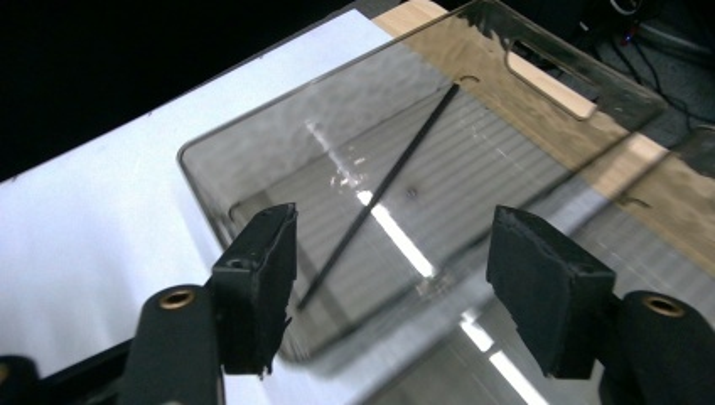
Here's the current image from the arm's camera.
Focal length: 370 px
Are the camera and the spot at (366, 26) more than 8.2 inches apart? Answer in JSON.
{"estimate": true}

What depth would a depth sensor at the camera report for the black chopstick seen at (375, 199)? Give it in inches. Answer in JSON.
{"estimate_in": 11.2}

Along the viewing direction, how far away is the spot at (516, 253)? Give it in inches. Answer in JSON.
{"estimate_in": 3.5}

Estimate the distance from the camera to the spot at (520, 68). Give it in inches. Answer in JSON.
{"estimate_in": 12.1}

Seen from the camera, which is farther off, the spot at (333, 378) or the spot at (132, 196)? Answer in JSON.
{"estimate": "spot at (132, 196)"}

